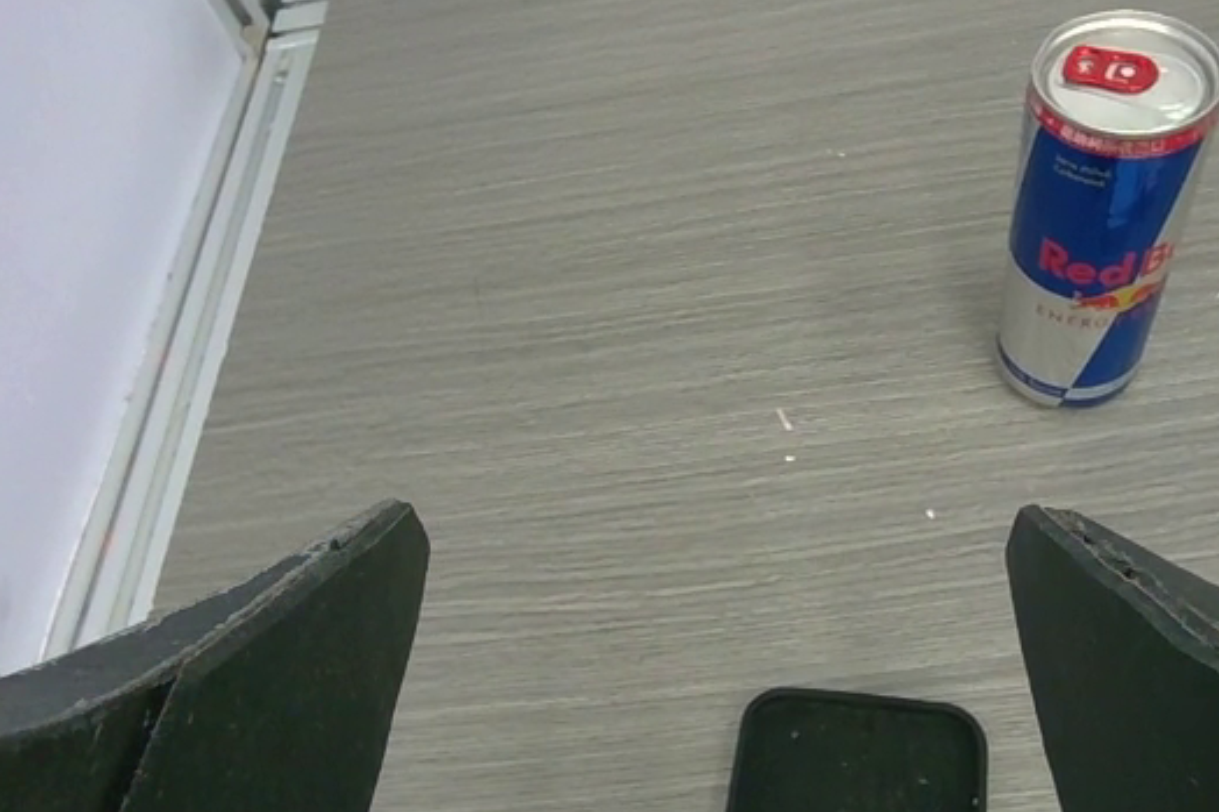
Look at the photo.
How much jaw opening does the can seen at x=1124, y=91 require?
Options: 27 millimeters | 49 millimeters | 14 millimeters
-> 49 millimeters
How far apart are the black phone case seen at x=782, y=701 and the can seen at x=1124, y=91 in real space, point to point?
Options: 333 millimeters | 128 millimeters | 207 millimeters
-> 207 millimeters
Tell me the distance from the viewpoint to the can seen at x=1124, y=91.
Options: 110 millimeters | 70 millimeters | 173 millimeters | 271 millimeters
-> 271 millimeters
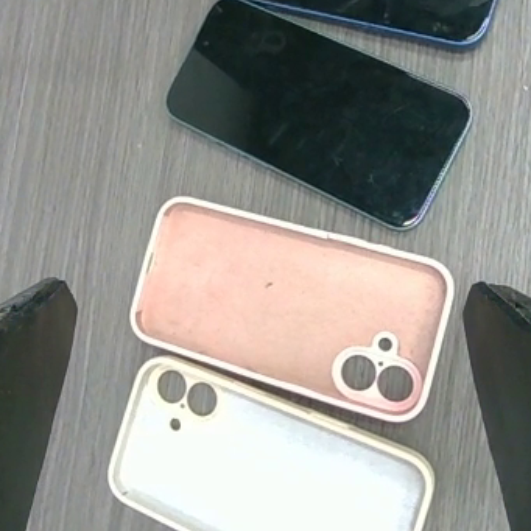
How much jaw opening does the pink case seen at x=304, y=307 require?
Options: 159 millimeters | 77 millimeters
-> 77 millimeters
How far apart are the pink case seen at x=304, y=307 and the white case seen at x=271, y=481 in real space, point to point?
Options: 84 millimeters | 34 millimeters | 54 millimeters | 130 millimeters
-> 84 millimeters
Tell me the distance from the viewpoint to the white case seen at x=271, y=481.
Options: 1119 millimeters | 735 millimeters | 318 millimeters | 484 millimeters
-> 318 millimeters
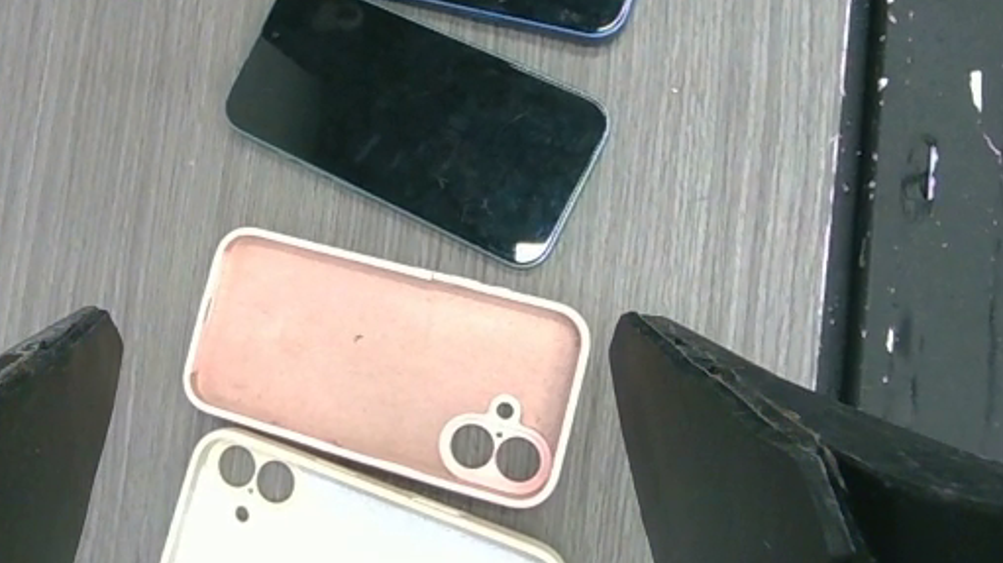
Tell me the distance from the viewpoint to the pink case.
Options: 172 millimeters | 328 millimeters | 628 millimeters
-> 328 millimeters
